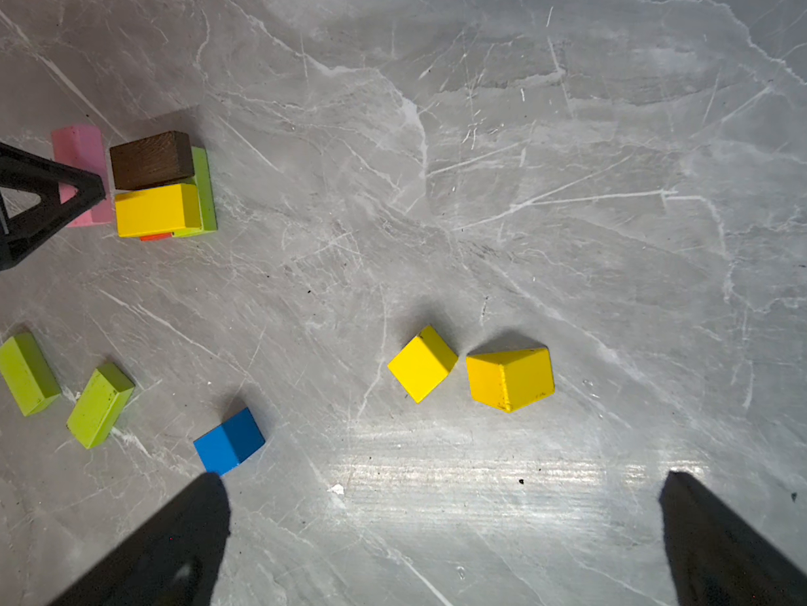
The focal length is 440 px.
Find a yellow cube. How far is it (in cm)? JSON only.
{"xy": [424, 363], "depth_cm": 27.5}
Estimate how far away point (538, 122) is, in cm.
28.2
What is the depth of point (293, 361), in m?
0.331
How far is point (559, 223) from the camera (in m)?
0.282
